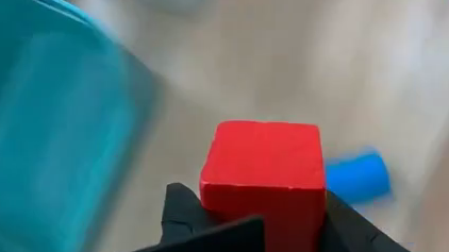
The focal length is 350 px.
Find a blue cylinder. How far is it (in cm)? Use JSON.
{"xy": [358, 175], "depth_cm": 21.3}
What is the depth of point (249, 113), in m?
0.249
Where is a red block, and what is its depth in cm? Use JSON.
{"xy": [263, 178], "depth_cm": 8.0}
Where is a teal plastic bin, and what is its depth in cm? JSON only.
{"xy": [40, 91], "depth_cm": 26.7}
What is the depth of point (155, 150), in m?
0.258
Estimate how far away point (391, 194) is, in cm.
23.6
